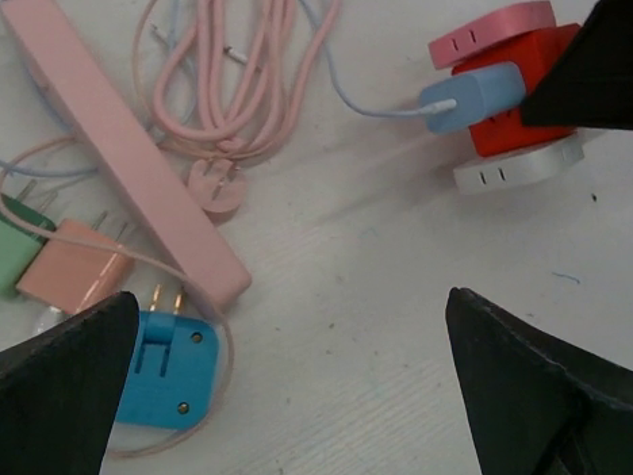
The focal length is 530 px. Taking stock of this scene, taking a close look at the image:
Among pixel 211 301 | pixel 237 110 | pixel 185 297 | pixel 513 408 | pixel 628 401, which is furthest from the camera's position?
pixel 237 110

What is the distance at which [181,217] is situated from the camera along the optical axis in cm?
26.9

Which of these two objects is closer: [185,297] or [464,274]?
[185,297]

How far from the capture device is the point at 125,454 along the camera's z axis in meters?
0.27

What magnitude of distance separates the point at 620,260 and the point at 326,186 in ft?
0.77

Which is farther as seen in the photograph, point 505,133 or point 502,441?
point 505,133

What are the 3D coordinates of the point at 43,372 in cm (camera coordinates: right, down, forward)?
(-5.0, 2.5, 9.8)

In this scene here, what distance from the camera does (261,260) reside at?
1.051ft

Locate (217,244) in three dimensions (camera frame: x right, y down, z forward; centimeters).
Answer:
(-5.1, 0.3, 27.0)

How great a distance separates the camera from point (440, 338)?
0.34m

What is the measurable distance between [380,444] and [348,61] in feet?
0.85

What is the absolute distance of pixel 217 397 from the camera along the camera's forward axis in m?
0.29

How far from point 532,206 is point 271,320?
0.700 ft

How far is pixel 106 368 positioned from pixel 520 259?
1.024 ft

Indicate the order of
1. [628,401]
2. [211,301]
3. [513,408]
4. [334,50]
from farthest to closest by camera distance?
[334,50]
[211,301]
[513,408]
[628,401]

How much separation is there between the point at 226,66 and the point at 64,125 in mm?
110

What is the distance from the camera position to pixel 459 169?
320 mm

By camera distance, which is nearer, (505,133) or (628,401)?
(628,401)

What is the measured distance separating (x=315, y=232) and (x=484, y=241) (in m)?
0.12

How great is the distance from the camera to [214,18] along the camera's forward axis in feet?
1.19

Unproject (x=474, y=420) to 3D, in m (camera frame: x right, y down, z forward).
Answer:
(0.037, 0.043, 0.126)

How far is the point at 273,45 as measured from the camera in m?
0.36

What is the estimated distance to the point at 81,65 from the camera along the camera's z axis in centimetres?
27.7
